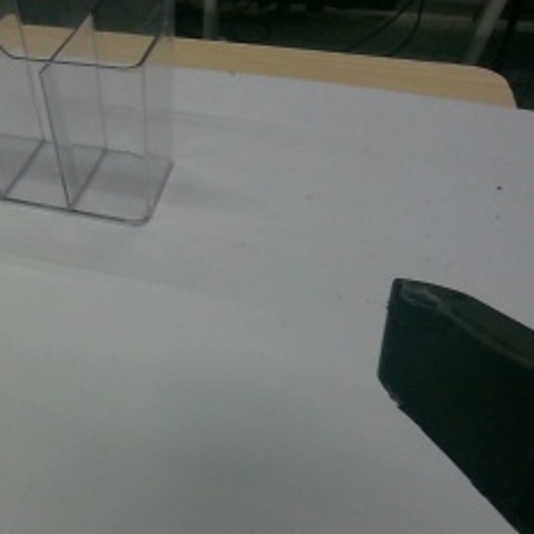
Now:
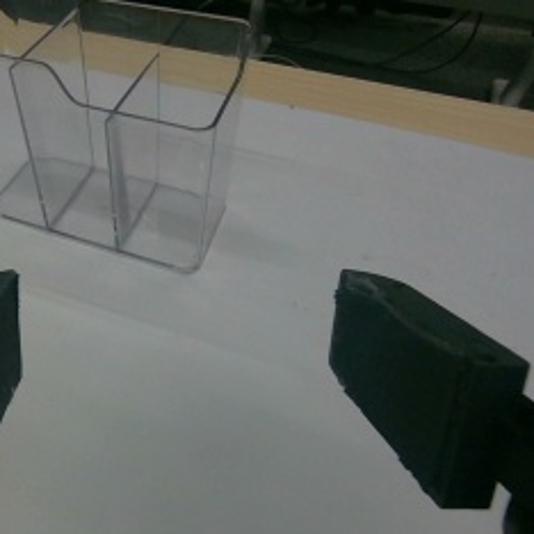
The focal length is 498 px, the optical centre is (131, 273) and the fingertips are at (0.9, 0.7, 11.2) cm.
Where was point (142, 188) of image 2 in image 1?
[91, 154]
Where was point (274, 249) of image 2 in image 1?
[222, 198]
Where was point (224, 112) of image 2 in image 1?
[152, 51]
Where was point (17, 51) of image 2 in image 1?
out of view
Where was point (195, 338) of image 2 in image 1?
[148, 282]
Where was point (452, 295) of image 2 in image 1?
[392, 222]
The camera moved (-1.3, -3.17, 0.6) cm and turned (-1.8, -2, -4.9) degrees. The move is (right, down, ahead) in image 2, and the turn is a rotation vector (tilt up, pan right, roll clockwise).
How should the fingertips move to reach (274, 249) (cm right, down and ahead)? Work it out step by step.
In image 1: (222, 198)
Lens distortion: small
Corrected for the turn = (222, 198) rotated by (1.8, 2, 4.9) degrees = (247, 190)
Shift in y = 190 - 249 = -59 px
Pixels from centre = 190 - 273 = -83 px
Depth = (focal length * move down - pixels from centre * move ahead) / shift = (498 * (-3.17) - (-83) * 0.6) / (-59) = (-1578.66 - (-49.8)) / (-59) = -1528.86 / (-59) = 25.9 cm
Right of the camera = (x - centre x) * depth / focal length = (274 - 131) * 25.9 / 498 = 7.4 cm
Down from the camera = (y - centre y) * depth / focal length = (249 - 273) * 25.9 / 498 = -1.2 cm
Offset = (right, down, depth) - fingertips = (7.4, -1.2, 25.9) - (0.9, 0.7, 11.2) = (6.5, -1.9, 14.7) cm
If I closed now, would that point be between the fingertips? no
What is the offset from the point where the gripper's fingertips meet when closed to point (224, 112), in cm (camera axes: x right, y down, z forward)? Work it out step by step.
In image 1: (152, 51)
Lens distortion: small
Corrected for the turn = (152, 51) rotated by (1.8, 2, 4.9) degrees = (190, 35)
Shift in y = 35 - 112 = -77 px
Pixels from centre = 35 - 273 = -238 px
Depth = (focal length * move down - pixels from centre * move ahead) / shift = (498 * (-3.17) - (-238) * 0.6) / (-77) = (-1578.66 - (-142.8)) / (-77) = -1435.86 / (-77) = 18.6 cm
Right of the camera = (x - centre x) * depth / focal length = (224 - 131) * 18.6 / 498 = 3.5 cm
Down from the camera = (y - centre y) * depth / focal length = (112 - 273) * 18.6 / 498 = -6.0 cm
Offset = (right, down, depth) - fingertips = (3.5, -6.0, 18.6) - (0.9, 0.7, 11.2) = (2.6, -6.7, 7.4) cm
If I closed now, would that point be between the fingertips? no
